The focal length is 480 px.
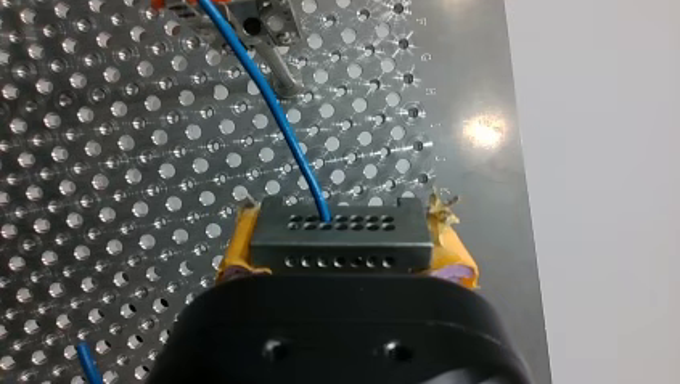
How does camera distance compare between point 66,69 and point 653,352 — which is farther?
point 653,352

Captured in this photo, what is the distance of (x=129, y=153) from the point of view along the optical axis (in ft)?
0.968

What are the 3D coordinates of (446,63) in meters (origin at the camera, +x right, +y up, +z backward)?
(0.069, 0.083, -0.315)

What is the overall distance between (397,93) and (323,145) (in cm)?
5.9

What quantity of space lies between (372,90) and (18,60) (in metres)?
0.213

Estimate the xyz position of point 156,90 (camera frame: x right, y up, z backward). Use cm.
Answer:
(-10.9, 6.0, -29.2)

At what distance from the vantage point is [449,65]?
0.315 meters

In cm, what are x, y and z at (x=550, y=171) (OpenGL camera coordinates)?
(14.7, 1.5, -33.9)

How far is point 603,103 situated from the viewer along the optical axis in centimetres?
33.8

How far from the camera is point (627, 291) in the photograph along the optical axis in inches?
13.81

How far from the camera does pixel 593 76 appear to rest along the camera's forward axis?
335 millimetres

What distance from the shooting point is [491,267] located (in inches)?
12.90

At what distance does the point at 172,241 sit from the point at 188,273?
2.2 cm

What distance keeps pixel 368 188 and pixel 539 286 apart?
5.32 inches

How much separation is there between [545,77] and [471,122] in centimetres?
6.4

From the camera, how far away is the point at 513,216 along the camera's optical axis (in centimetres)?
32.5

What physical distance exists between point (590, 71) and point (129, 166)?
0.310 metres

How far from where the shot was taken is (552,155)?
0.338m

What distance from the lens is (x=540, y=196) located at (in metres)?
0.339
